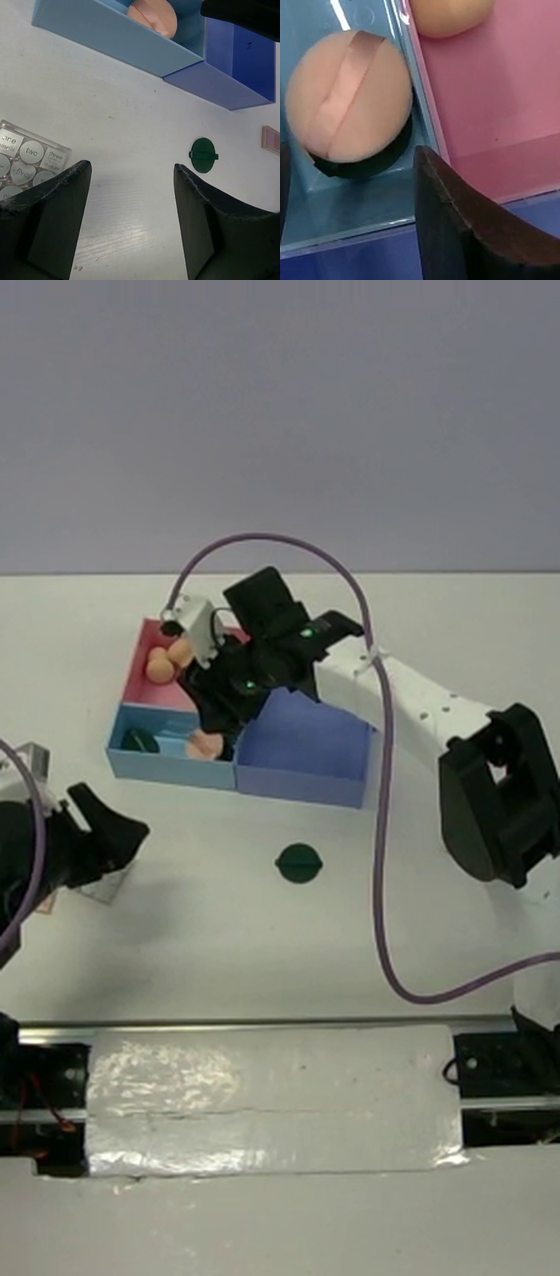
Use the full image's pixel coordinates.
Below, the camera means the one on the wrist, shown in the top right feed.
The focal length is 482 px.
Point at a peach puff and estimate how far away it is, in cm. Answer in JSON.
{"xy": [346, 97], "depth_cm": 20.5}
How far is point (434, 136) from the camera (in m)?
0.17
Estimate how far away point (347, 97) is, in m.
0.20
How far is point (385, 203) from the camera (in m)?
0.20
